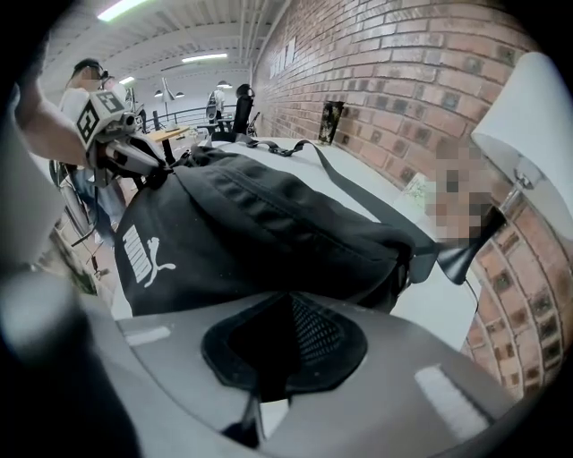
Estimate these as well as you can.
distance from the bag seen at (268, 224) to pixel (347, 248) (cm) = 5.8
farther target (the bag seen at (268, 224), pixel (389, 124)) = pixel (389, 124)
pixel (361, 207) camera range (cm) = 22.8
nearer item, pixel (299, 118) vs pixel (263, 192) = pixel (263, 192)
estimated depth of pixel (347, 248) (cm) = 8.8
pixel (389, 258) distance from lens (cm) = 8.7
